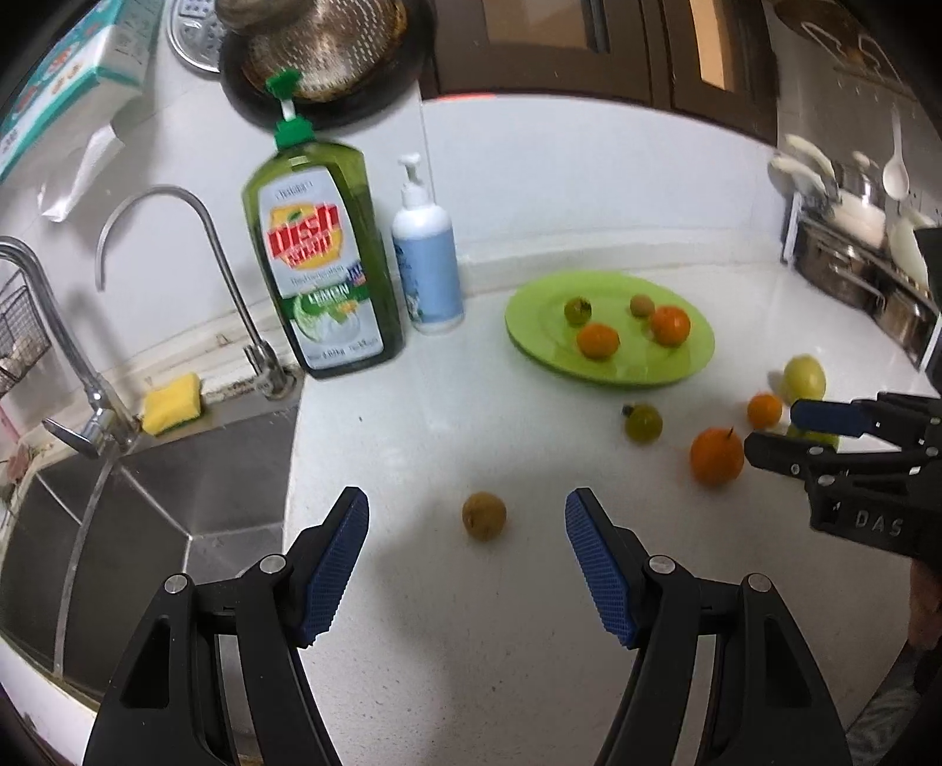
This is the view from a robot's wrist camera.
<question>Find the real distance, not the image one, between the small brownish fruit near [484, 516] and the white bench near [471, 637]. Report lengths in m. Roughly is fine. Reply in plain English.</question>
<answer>Going straight from the small brownish fruit near [484, 516] to the white bench near [471, 637] covers 0.07 metres.</answer>
